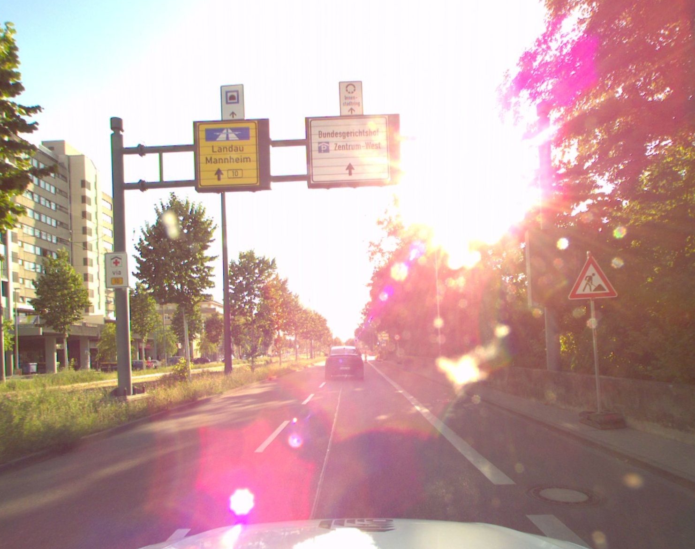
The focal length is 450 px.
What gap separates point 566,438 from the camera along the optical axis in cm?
708

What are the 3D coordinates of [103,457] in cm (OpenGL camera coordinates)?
(-362, -266, -642)

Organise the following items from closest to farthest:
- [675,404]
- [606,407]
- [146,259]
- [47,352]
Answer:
[675,404]
[606,407]
[146,259]
[47,352]

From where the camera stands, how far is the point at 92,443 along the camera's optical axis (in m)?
7.38

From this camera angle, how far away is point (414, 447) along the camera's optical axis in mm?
6641

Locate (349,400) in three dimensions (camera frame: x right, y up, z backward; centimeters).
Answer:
(5, -374, -1330)

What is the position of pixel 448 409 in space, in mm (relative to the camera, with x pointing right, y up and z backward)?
(2457, -3253, -10758)

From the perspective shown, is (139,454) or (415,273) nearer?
(139,454)

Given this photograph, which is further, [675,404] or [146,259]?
[146,259]

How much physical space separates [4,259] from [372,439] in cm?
642

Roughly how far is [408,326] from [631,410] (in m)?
34.3

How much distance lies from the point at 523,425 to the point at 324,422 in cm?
395

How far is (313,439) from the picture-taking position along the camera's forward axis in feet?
24.6

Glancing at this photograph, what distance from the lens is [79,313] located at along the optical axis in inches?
1080

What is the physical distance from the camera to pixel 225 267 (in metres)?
22.0

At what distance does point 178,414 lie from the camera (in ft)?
35.5

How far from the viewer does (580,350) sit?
34.6 ft

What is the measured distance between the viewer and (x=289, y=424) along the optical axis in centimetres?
894

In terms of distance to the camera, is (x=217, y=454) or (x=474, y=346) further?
(x=474, y=346)

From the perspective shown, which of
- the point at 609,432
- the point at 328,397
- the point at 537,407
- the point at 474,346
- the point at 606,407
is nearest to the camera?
the point at 609,432

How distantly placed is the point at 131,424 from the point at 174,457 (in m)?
3.07

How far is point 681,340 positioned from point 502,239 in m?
8.44

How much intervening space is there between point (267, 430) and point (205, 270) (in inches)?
405
